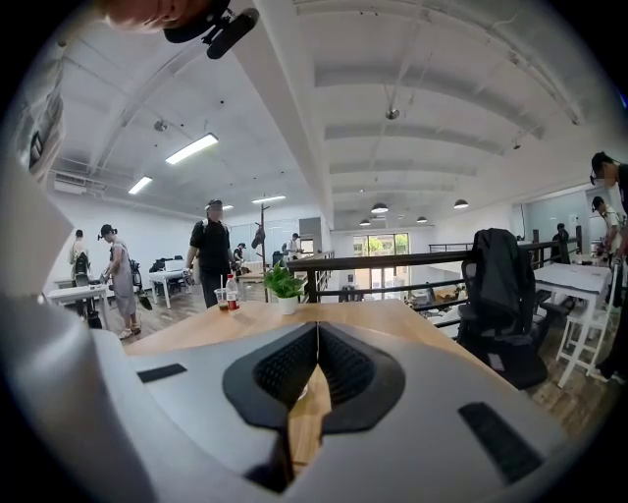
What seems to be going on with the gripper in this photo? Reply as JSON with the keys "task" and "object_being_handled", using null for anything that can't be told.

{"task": null, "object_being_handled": null}

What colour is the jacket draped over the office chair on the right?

The jacket is black.

Which one is closer to the lens, pixel (x=311, y=165) or pixel (x=421, y=229), in this image?

pixel (x=311, y=165)

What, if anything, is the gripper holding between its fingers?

Nothing visible

Depth reading at the table at (x=214, y=325), in m? Roughly is fine.

around 0.6 meters

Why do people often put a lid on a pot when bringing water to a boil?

To trap heat so it boils faster

